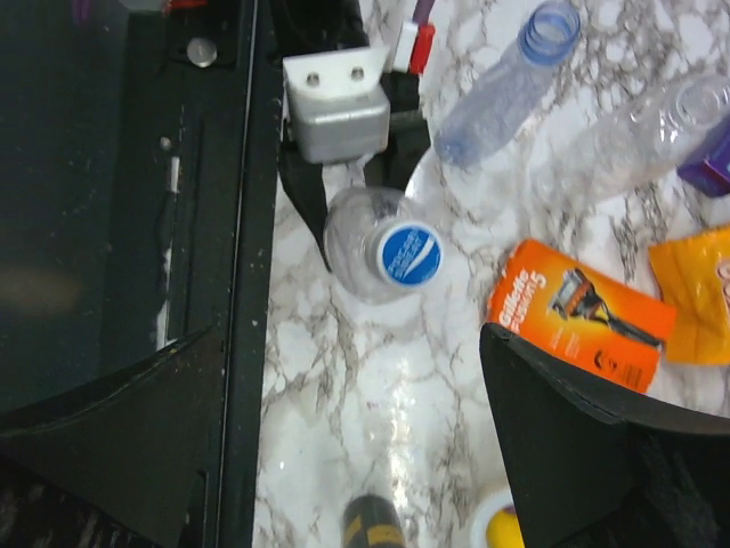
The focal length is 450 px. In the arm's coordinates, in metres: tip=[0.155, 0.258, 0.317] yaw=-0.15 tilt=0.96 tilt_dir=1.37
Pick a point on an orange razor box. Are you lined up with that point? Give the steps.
Orange razor box: pixel (597, 324)
Where the gripper would land if it went straight down: (340, 323)
Error right in the picture ≈ 0.259 m
Error up in the picture ≈ -0.005 m
Picture right, in the arm's axes = (cos(yaw), sin(yaw)) = (cos(-0.15), sin(-0.15)) = (0.989, -0.149)
Picture up, in the arm's axes = (-sin(yaw), cos(yaw)) = (0.149, 0.989)
Move = error right × picture right + error up × picture up = 0.259 × (0.989, -0.149) + (-0.005) × (0.149, 0.989) = (0.255, -0.044) m
New position = tip + move = (0.155, 0.258) + (0.255, -0.044) = (0.410, 0.214) m
Distance to move = √(0.255² + (-0.044)²) = 0.259 m
Lined up (within 0.02 m)? 0.259 ≥ 0.02, so no
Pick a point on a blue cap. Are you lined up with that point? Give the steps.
Blue cap: pixel (408, 250)
Where the gripper would land if it went straight down: (340, 323)
Error right in the picture ≈ 0.025 m
Error up in the picture ≈ 0.032 m
Picture right, in the arm's axes = (cos(yaw), sin(yaw)) = (cos(-0.15), sin(-0.15)) = (0.989, -0.149)
Picture up, in the arm's axes = (-sin(yaw), cos(yaw)) = (0.149, 0.989)
Move = error right × picture right + error up × picture up = 0.025 × (0.989, -0.149) + 0.032 × (0.149, 0.989) = (0.029, 0.028) m
New position = tip + move = (0.155, 0.258) + (0.029, 0.028) = (0.184, 0.286) m
Distance to move = √(0.029² + 0.028²) = 0.040 m
Lined up (within 0.02 m)? 0.040 ≥ 0.02, so no
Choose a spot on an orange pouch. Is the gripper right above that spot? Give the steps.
Orange pouch: pixel (690, 267)
Where the gripper would land if it went straight down: (340, 323)
Error right in the picture ≈ 0.339 m
Error up in the picture ≈ 0.049 m
Picture right, in the arm's axes = (cos(yaw), sin(yaw)) = (cos(-0.15), sin(-0.15)) = (0.989, -0.149)
Picture up, in the arm's axes = (-sin(yaw), cos(yaw)) = (0.149, 0.989)
Move = error right × picture right + error up × picture up = 0.339 × (0.989, -0.149) + 0.049 × (0.149, 0.989) = (0.343, -0.002) m
New position = tip + move = (0.155, 0.258) + (0.343, -0.002) = (0.498, 0.256) m
Distance to move = √(0.343² + (-0.002)²) = 0.343 m
Lined up (within 0.02 m)? 0.343 ≥ 0.02, so no
